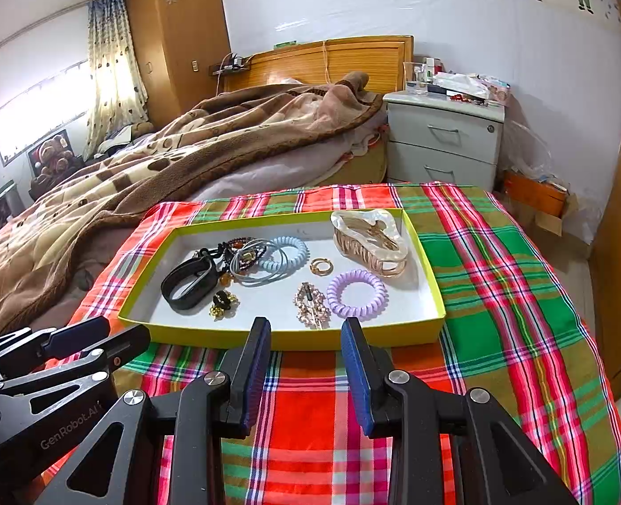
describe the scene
A bedroom with a table in front, covered in a bright plaid cloth and holding a shallow tray of hair ties and small accessories. Black gripper jaws reach in from the bottom and another gripper shows at the left. Behind are a bed with a brown and beige blanket, a grey nightstand with clutter on top, a wooden wardrobe and a curtained window.

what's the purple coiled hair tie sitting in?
It's in the shallow white tray with the yellow-green rim.

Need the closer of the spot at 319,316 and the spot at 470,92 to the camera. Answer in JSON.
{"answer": "spot at 319,316"}

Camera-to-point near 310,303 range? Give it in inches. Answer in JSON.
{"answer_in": 9.3}

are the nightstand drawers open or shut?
Both shut

